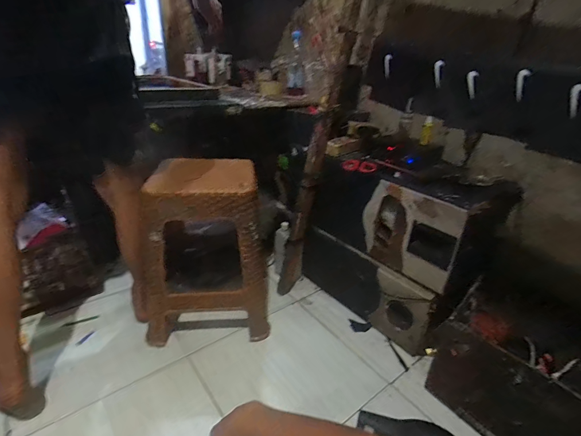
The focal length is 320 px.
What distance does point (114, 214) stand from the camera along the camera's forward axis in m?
0.85

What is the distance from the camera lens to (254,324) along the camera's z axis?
975 mm

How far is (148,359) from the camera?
0.91 m

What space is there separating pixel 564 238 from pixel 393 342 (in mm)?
566

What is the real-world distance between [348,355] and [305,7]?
4.223ft

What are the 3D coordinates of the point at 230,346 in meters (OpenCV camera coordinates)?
(-0.178, 0.384, 0.962)

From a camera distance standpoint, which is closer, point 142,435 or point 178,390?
point 142,435

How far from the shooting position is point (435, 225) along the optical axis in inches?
31.51

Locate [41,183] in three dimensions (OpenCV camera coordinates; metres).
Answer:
(-0.944, -0.131, 1.223)

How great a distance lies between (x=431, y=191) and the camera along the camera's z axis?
81.4 cm

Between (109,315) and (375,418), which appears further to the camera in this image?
(109,315)

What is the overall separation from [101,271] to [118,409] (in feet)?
1.67

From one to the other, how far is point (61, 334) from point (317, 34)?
1.35 meters

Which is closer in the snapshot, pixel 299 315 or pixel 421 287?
pixel 421 287

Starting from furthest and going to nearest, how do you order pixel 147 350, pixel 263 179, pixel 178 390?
pixel 263 179
pixel 147 350
pixel 178 390

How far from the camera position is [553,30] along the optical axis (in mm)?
607

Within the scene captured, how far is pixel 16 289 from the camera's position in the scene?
73.0 cm

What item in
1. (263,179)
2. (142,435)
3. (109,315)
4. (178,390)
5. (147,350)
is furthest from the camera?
(263,179)

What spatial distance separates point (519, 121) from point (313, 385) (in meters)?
0.84

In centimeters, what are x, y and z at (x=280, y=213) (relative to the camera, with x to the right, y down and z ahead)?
(-3.6, -1.6, 120.0)

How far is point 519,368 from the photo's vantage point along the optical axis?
0.70m

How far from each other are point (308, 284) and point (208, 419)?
58.9 centimetres

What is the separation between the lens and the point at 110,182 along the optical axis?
80.8cm
